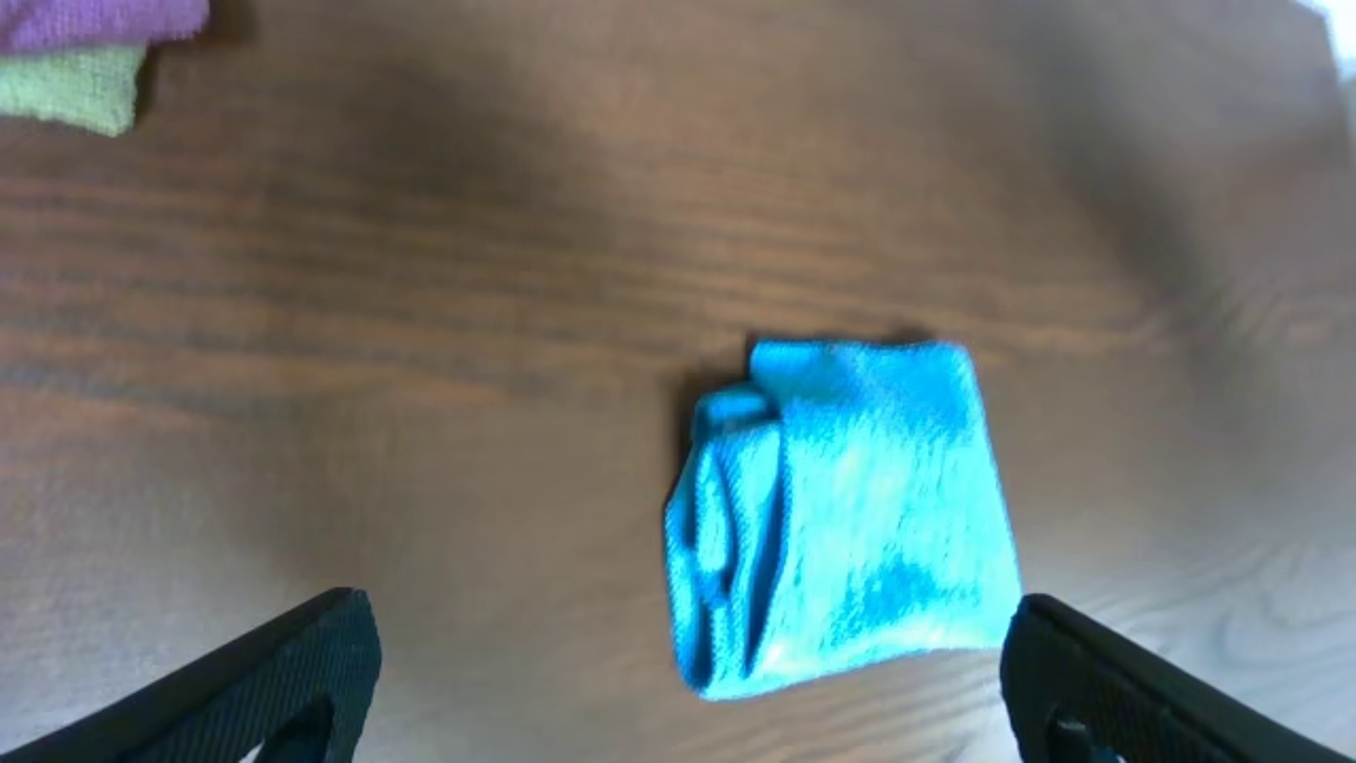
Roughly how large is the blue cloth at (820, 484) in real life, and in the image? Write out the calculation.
Actual size ~ 13.1 cm
Opposite edges: (791, 342), (858, 666)
Size in pixels = sqrt((858 - 791)**2 + (666 - 342)**2) = 331 px
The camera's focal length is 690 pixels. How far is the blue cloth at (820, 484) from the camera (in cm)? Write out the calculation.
Depth = focal length * actual size / size in pixels = 690 * 13.1 / 331 = 27.3 cm
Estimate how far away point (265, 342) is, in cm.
20.6
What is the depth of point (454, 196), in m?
0.241
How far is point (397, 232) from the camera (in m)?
0.230
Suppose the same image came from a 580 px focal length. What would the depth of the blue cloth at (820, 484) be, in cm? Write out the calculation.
Depth = focal length * actual size / size in pixels = 580 * 13.1 / 331 = 23.0 cm
